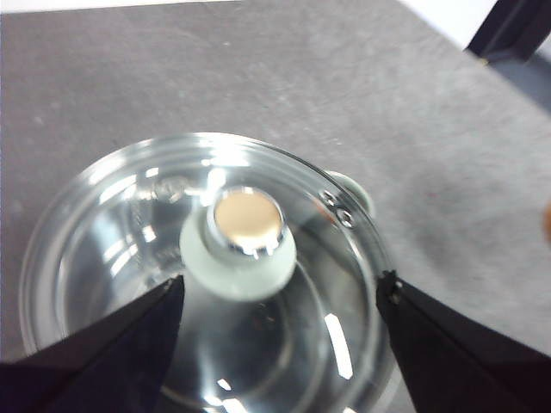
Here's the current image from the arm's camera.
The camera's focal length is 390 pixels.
### Give the lateral move that would center the gripper on the lid @ column 280, row 257. Use a full sentence.
The lateral offset of the lid @ column 280, row 257 from the gripper fingertips is 1 mm to the left.

### In the approach direction, what's the distance between the fingertips and the lid @ column 280, row 257? Use a full sentence.
The axial distance from the jaws to the lid @ column 280, row 257 is 95 mm.

